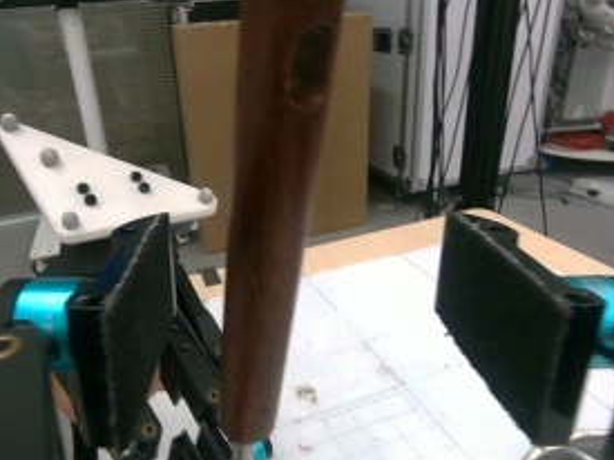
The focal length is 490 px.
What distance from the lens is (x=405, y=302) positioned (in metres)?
0.529

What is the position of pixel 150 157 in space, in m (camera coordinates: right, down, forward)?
(-0.828, -0.385, 2.498)

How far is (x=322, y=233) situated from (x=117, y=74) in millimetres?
1260

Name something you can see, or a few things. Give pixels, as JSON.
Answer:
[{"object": "dark wooden grip", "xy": [275, 186]}]

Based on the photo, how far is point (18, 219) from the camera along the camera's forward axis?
2.375 metres

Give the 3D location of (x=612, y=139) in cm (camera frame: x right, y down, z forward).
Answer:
(161.8, -48.3, 275.1)

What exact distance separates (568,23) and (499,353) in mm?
3237

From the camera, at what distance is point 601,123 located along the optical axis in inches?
112.18

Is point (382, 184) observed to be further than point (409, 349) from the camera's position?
Yes

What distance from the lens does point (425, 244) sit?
0.681 meters

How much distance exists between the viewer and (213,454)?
18.8 centimetres

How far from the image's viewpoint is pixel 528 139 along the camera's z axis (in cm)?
266.7

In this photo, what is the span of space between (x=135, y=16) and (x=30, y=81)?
0.591 m

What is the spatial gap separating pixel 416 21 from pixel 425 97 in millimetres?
313

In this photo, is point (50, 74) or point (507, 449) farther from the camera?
point (50, 74)

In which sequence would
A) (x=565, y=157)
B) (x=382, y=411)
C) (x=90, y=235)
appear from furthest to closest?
(x=565, y=157) > (x=382, y=411) > (x=90, y=235)

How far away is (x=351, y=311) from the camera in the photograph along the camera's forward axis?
1.697ft

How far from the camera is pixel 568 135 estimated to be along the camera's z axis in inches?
112.56
